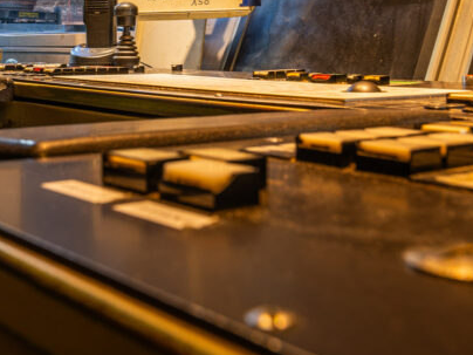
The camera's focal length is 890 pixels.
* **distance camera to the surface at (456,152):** 0.576 m
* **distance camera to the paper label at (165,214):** 0.467 m
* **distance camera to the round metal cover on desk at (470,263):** 0.386 m
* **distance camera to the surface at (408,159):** 0.552 m
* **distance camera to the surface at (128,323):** 0.369 m
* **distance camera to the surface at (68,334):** 0.398 m
